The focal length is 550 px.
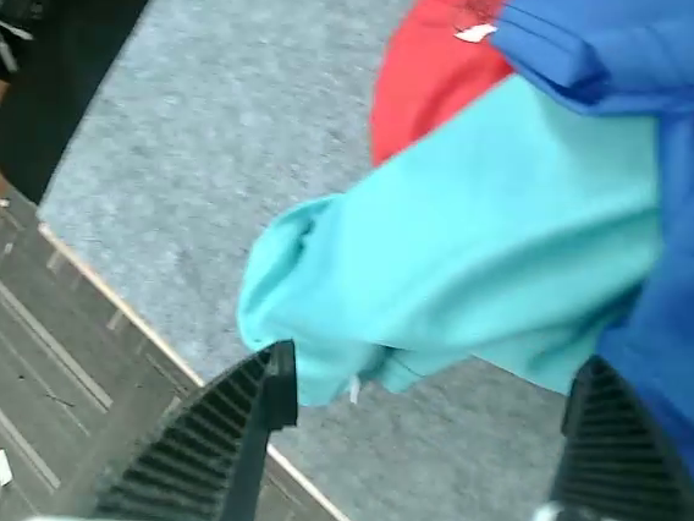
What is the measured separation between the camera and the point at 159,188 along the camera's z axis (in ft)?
1.107

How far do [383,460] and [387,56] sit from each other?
8.03 inches

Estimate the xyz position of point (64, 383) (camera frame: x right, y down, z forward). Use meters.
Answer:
(-0.631, 0.274, 1.213)

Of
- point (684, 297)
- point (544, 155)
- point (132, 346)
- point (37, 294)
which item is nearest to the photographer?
point (684, 297)

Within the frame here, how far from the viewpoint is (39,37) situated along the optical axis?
857 mm

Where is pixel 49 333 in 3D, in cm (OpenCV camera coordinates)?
(-68.4, 16.7, 125.0)

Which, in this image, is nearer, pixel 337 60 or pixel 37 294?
pixel 337 60

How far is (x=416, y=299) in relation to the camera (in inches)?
8.22

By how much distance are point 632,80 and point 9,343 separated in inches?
57.19

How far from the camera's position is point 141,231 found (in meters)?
0.339

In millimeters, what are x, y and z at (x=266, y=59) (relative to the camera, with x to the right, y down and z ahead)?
(-46, -116, 318)

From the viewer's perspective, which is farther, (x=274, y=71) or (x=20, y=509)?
(x=20, y=509)

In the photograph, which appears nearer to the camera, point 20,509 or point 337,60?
point 337,60

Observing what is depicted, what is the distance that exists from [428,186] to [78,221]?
240mm

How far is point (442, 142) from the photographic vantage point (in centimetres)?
24.3

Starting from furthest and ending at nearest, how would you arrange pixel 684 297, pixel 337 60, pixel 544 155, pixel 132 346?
pixel 132 346
pixel 337 60
pixel 544 155
pixel 684 297

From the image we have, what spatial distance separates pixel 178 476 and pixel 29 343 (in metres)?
1.387

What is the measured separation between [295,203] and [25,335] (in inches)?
48.43

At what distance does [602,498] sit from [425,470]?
201mm

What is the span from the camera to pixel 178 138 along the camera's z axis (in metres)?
0.335

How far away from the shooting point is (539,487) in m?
0.256

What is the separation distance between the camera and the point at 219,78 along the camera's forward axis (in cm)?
32.9

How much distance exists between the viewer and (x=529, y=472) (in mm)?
258
